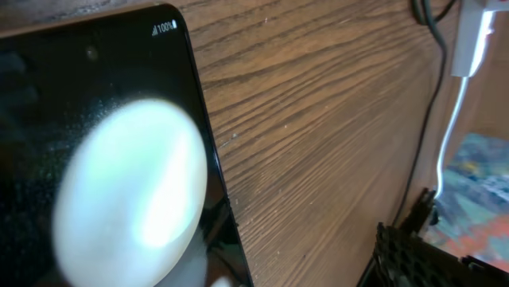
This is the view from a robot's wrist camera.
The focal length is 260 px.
lateral correction for the phone: Left
the phone camera distance: 0.064m
Wrist image vertical direction from the gripper's centerline for the phone: Up
